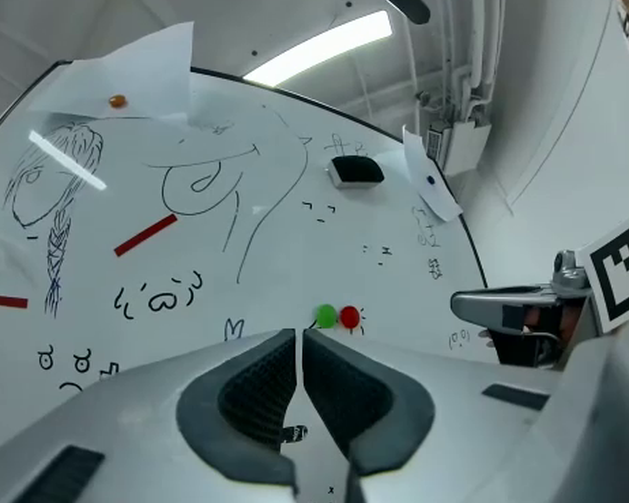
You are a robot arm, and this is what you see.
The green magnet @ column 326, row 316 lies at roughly 255mm from the camera.
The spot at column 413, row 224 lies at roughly 439mm from the camera.
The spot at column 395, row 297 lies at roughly 334mm from the camera.
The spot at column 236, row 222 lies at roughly 249mm from the camera.
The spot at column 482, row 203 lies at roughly 3047mm from the camera.
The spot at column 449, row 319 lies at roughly 388mm from the camera.
